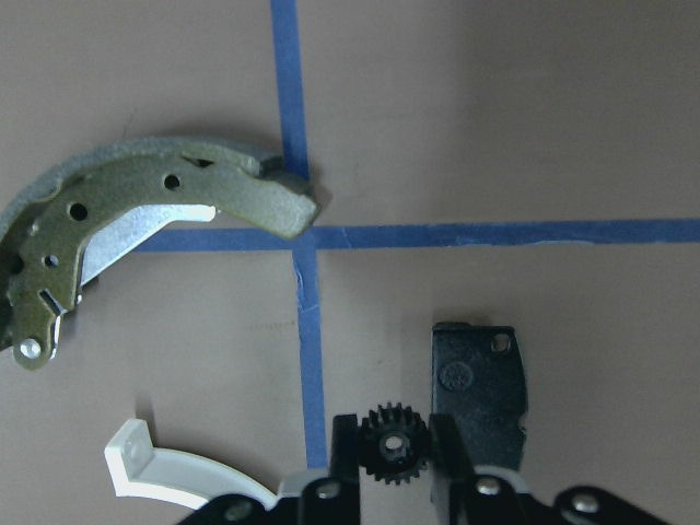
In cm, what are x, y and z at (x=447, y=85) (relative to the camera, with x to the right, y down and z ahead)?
(3.7, -6.9, 19.6)

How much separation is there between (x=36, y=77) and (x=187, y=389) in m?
0.15

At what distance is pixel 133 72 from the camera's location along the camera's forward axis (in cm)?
20.4

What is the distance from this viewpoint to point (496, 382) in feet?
0.71

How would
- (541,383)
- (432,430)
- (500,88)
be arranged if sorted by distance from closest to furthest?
(432,430) < (500,88) < (541,383)

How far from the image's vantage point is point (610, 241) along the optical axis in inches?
8.13

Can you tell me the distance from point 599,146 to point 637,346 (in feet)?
0.29

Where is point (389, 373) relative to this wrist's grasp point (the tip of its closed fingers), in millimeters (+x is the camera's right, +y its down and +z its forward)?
(4, -8, 70)

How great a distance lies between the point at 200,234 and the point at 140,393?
8.6 centimetres

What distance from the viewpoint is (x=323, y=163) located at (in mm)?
208

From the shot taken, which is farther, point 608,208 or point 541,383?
point 541,383

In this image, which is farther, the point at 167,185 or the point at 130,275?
the point at 130,275

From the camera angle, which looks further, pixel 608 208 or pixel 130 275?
pixel 130 275

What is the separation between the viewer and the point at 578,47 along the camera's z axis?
189mm

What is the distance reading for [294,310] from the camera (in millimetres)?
226

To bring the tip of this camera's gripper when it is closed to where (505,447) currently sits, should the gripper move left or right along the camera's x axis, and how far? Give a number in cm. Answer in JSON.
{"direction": "right", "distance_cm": 5.5}

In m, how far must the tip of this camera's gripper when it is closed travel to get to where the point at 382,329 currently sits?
0.07

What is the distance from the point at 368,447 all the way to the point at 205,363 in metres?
0.12

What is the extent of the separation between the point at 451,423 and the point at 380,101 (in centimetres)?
12.3

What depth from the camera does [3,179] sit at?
0.720ft

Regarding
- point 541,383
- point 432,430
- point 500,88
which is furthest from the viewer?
point 541,383

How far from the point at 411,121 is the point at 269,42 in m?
0.06

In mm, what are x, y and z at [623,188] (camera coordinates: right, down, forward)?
(107, -30, 201)

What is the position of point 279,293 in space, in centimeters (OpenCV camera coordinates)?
(-3.2, 1.3, 22.4)

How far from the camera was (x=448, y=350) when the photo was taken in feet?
0.70

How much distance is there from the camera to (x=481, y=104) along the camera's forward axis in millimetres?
197

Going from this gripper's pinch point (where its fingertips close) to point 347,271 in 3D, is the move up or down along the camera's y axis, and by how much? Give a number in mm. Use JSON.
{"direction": "up", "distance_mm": 54}
